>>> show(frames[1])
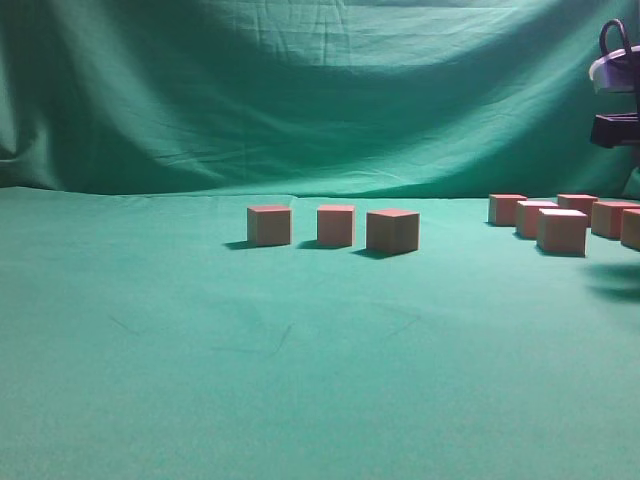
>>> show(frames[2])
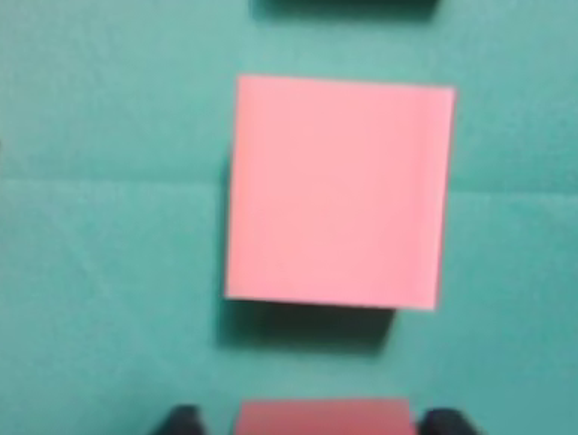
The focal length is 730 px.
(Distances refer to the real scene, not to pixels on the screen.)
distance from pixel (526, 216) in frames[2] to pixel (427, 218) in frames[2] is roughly 41 millimeters
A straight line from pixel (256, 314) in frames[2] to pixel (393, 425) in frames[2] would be 32 millimeters long.
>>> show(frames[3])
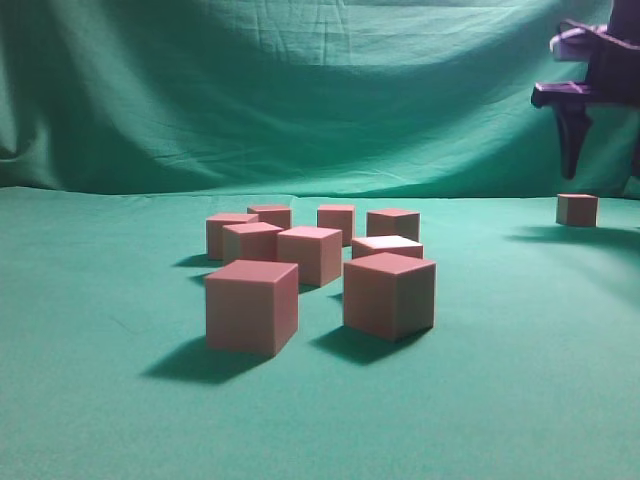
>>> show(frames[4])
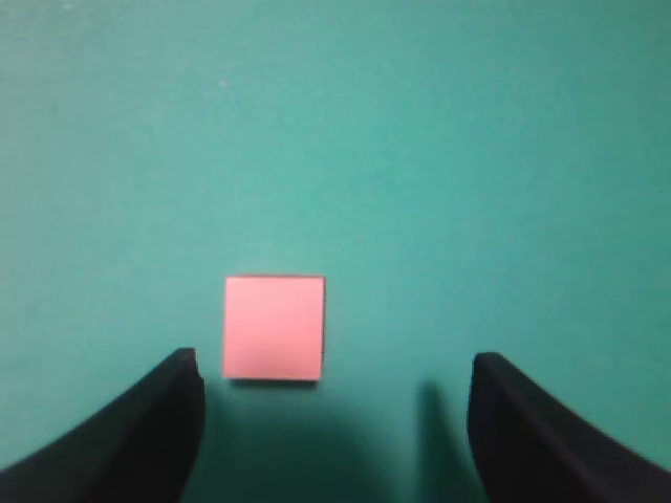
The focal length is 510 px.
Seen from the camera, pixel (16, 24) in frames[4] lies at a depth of 194 millimeters.
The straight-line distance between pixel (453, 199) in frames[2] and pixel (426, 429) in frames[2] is 46 millimeters.
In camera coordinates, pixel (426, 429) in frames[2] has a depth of 109 millimeters.
